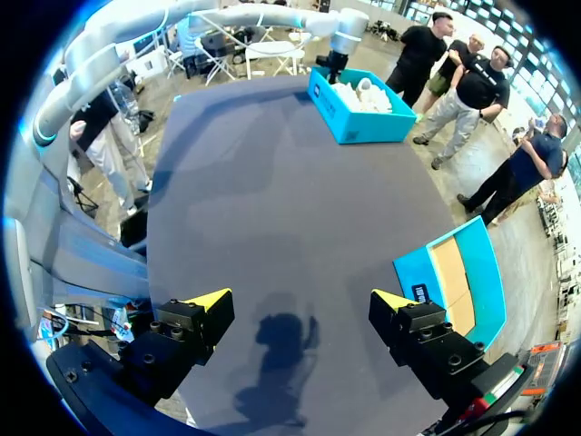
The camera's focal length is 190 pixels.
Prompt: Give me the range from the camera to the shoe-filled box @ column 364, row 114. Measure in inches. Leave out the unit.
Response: 19.3

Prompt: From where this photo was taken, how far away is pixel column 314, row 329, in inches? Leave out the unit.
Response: 15.0

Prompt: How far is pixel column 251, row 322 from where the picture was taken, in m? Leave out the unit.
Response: 0.373

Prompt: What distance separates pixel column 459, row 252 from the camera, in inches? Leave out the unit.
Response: 19.0

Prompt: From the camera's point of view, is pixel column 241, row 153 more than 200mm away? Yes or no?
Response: yes

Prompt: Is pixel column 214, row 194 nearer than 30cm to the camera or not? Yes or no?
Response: no

